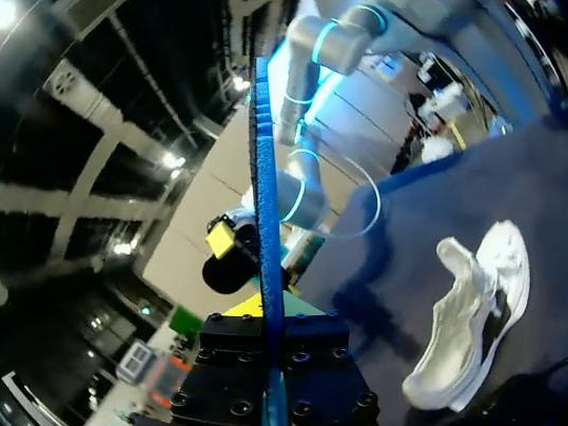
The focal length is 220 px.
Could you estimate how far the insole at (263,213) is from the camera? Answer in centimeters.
It's roughly 8.2 cm from the lens.

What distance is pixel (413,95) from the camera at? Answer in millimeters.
Its depth is about 2155 mm.

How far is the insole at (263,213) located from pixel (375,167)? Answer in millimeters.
~2545 mm

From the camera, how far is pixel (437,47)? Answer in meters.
That's 0.443 m.

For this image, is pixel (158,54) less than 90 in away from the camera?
no

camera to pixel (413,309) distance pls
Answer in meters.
The depth is 0.360 m.

